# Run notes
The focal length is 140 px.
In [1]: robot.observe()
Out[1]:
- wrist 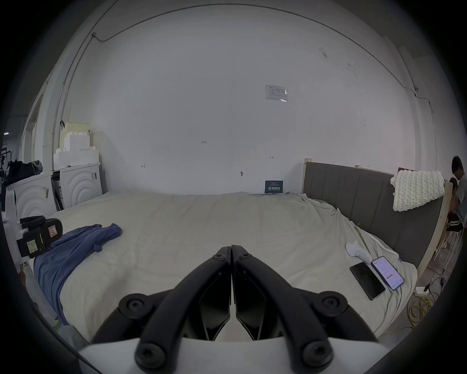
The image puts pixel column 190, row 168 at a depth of 121.4 cm.
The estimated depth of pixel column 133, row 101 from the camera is 103.1 cm.
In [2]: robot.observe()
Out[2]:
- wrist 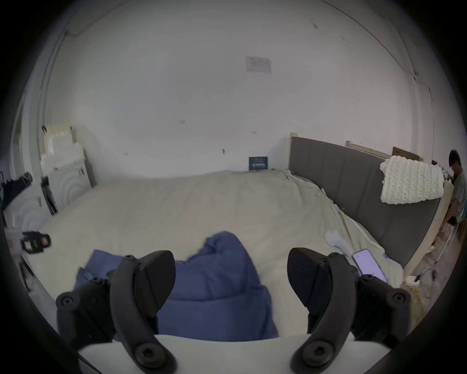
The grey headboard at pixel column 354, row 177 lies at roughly 45.1 cm from the camera.
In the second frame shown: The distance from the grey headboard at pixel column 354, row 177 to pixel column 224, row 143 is 97.8 cm.
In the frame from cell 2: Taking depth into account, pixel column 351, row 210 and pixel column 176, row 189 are 99.4 cm apart.
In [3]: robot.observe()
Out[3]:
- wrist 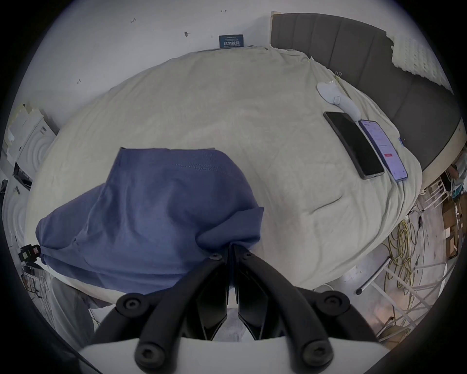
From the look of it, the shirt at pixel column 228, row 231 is 12.3 cm from the camera.
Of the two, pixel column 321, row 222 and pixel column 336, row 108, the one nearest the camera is pixel column 321, row 222.
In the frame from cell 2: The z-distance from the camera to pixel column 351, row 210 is 46.4 cm.
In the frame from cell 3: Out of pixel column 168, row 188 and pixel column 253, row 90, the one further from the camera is pixel column 253, row 90.
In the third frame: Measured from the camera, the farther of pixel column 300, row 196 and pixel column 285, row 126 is pixel column 285, row 126.
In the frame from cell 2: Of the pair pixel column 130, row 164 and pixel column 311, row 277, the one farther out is pixel column 130, row 164.
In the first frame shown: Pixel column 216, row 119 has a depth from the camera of 113.0 cm.
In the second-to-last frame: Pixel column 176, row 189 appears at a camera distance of 87.3 cm.
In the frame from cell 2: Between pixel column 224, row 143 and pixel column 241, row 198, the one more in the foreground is pixel column 241, row 198.
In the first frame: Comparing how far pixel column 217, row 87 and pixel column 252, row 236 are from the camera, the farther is pixel column 217, row 87.
